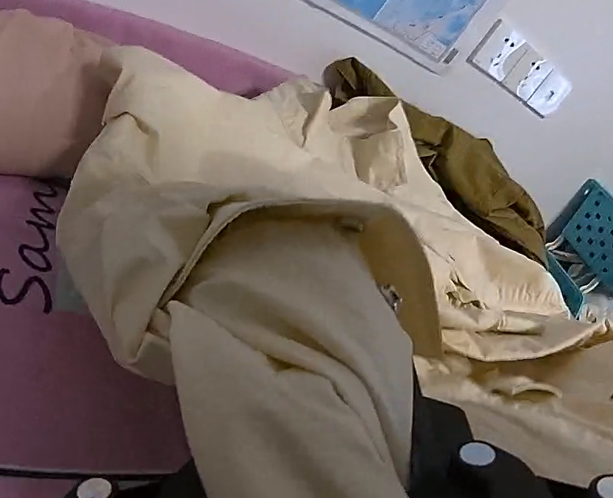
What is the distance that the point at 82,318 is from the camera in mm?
234

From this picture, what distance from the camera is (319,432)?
0.235ft

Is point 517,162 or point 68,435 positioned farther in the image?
point 517,162

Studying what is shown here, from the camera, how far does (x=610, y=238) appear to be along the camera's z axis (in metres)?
0.93

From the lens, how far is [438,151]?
1.862ft

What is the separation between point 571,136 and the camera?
830mm

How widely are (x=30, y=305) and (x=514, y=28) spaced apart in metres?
0.72

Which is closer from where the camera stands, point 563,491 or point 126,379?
point 563,491

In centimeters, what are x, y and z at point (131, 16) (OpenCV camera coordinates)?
(-20.6, -26.4, 44.4)

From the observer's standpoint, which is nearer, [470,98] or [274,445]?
[274,445]

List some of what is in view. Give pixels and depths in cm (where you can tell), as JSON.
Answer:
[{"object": "blue perforated chair", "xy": [607, 236], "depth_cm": 93.7}, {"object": "large cream coat", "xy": [320, 265]}]

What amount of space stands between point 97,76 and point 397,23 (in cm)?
42.8

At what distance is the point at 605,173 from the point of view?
973 millimetres

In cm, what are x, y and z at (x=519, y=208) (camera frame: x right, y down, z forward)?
(32.0, -6.2, 62.8)

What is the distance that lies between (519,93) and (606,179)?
50.8 cm

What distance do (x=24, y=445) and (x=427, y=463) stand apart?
18.5 cm

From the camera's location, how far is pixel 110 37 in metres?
0.43

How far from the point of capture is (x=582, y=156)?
893mm
